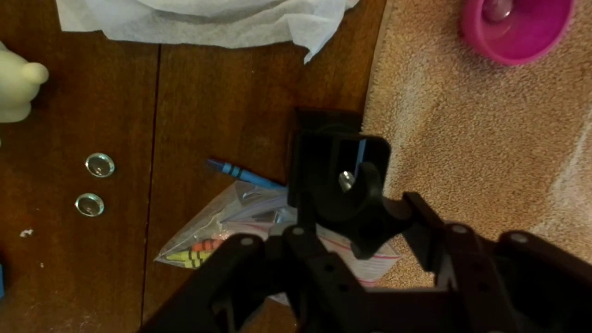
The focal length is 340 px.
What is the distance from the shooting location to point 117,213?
264 mm

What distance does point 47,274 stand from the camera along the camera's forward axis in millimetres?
280

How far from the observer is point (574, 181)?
274 millimetres

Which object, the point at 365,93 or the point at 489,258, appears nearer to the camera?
the point at 489,258

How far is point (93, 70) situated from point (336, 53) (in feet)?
0.528

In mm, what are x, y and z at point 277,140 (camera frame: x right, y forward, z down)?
(-15, 250, -21)

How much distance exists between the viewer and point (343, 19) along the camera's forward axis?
22.1 centimetres

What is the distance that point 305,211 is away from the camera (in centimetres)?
14.4

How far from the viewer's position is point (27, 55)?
217 mm

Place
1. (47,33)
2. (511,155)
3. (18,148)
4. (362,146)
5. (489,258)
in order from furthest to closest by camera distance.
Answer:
(511,155), (18,148), (47,33), (362,146), (489,258)

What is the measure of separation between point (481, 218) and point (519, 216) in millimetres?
32

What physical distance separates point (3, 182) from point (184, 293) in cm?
24.1

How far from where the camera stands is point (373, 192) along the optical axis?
0.490 feet

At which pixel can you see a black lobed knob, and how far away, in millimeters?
(360, 210), 149 millimeters

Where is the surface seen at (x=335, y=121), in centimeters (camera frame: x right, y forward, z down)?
(2.2, 20.1, -2.8)

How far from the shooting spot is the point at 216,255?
0.359 feet

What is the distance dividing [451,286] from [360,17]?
0.183 metres
